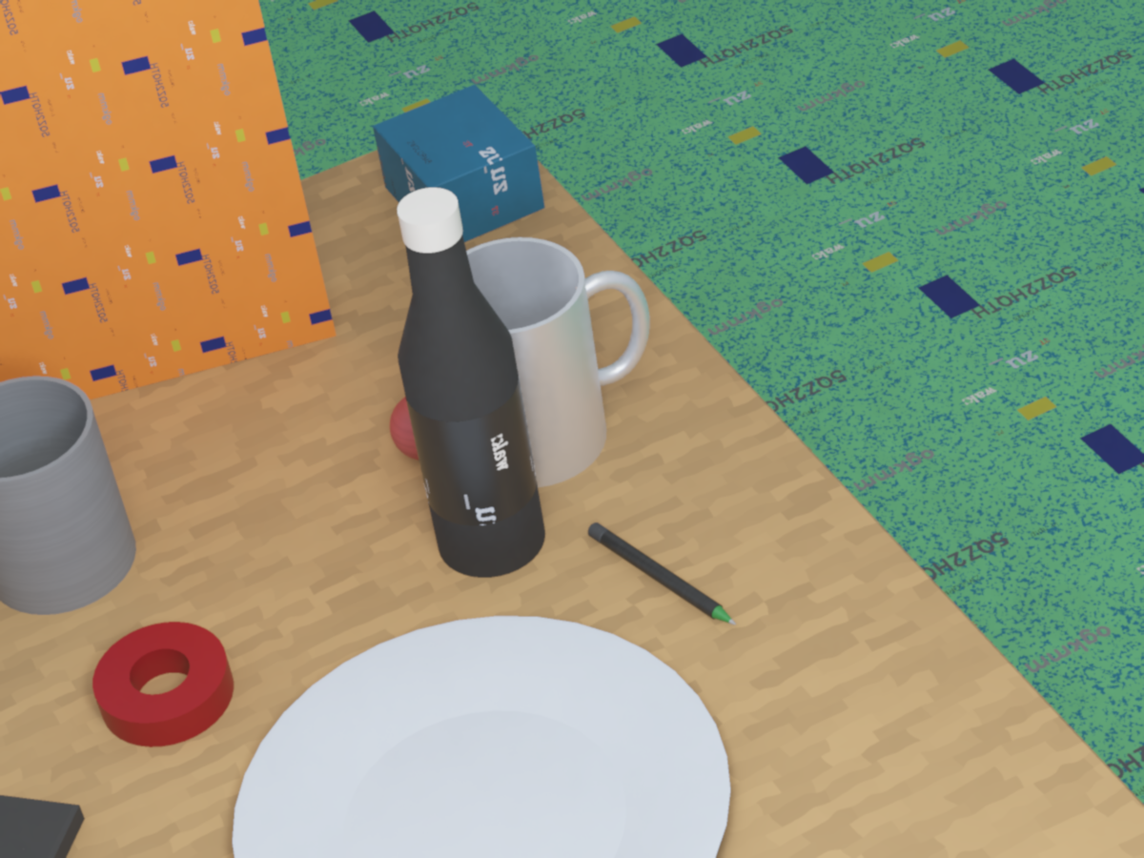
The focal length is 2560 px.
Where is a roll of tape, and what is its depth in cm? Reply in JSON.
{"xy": [173, 705], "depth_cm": 131.9}
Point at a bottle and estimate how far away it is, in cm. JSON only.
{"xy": [464, 401], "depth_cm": 130.2}
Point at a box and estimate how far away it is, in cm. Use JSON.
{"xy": [462, 159], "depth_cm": 158.9}
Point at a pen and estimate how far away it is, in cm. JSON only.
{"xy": [659, 573], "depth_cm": 136.4}
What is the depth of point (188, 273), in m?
1.50
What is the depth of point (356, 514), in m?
1.44
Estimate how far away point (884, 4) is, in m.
3.03
